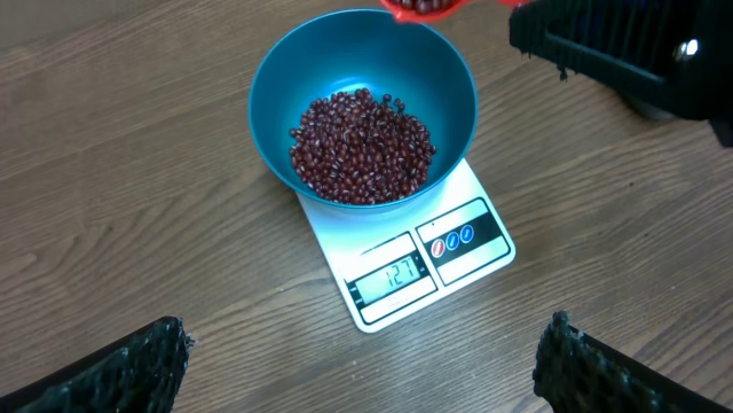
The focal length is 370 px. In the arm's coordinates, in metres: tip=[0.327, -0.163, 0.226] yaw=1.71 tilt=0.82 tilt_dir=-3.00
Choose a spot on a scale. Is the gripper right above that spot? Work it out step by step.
Scale: at (408, 251)
Going straight down, the gripper lands at: (365, 345)
Error right in the image: about 0.035 m
Error up in the image: about 0.076 m
Image right, in the arm's axes = (cos(yaw), sin(yaw)) = (cos(1.71), sin(1.71)) = (-0.139, 0.990)
Image up, in the arm's axes = (-sin(yaw), cos(yaw)) = (-0.990, -0.139)
Move = error right * image right + error up * image up = 0.035 * (-0.139, 0.990) + 0.076 * (-0.990, -0.139) = (-0.080, 0.024) m
Target = tip + move = (0.327, -0.163) + (-0.080, 0.024) = (0.247, -0.139) m
Distance to move = sqrt((-0.080)^2 + 0.024^2) = 0.084 m
Lined up (within 0.02 m)? 0.084 >= 0.02, so no
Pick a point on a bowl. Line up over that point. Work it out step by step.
Bowl: at (349, 51)
Going straight down, the gripper lands at: (365, 345)
Error right in the image: about -0.018 m
Error up in the image: about 0.242 m
Image right, in the arm's axes = (cos(yaw), sin(yaw)) = (cos(1.71), sin(1.71)) = (-0.139, 0.990)
Image up, in the arm's axes = (-sin(yaw), cos(yaw)) = (-0.990, -0.139)
Move = error right * image right + error up * image up = -0.018 * (-0.139, 0.990) + 0.242 * (-0.990, -0.139) = (-0.237, -0.051) m
Target = tip + move = (0.327, -0.163) + (-0.237, -0.051) = (0.090, -0.214) m
Distance to move = sqrt((-0.237)^2 + (-0.051)^2) = 0.242 m
Lined up before moving (within 0.02 m)? 0.242 >= 0.02, so no
